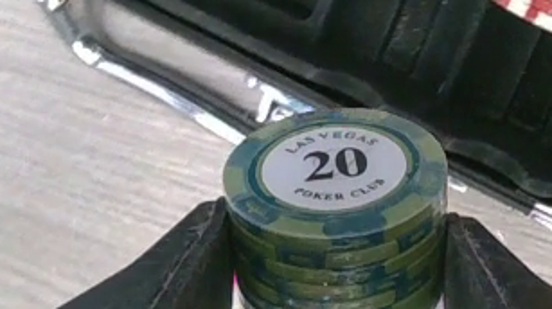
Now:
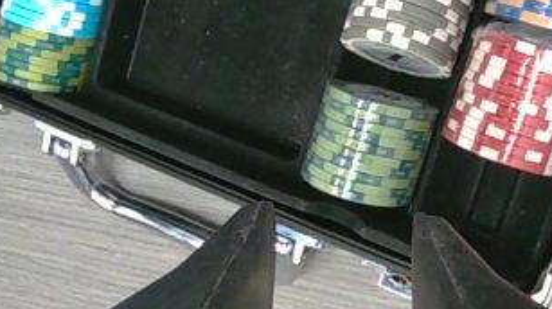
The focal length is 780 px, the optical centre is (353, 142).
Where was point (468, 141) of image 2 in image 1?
[522, 5]
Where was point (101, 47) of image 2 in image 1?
out of view
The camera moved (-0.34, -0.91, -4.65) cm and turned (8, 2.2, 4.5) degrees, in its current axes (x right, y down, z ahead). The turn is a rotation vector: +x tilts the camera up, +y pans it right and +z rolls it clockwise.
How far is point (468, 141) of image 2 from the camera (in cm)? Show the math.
Match in image 1: (522, 5)
Lens distortion: small
With the camera's turn undone = (522, 5) rotated by (-8, -2.2, -4.5) degrees = (482, 104)
Disparity in y = 104 - 141 = -37 px
Pixels from centre = 104 - 142 = -38 px
Depth = (focal length * move down - pixels from centre * move ahead) / disparity = (780 * (-0.91) - (-38) * (-4.65)) / (-37) = (-709.8 - 176.7) / (-37) = -886.5 / (-37) = 24.0 cm
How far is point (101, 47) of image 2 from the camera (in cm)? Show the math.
Match in image 1: out of view, so can't triangulate
Estimated depth ~ 31.3 cm
